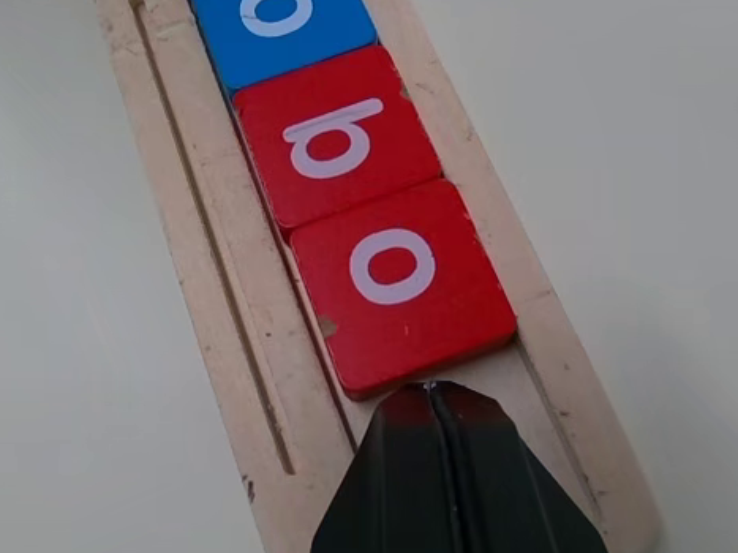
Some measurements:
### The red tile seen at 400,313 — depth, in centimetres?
10.3

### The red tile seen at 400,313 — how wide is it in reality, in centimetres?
3.0

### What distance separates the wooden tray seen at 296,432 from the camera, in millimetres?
101

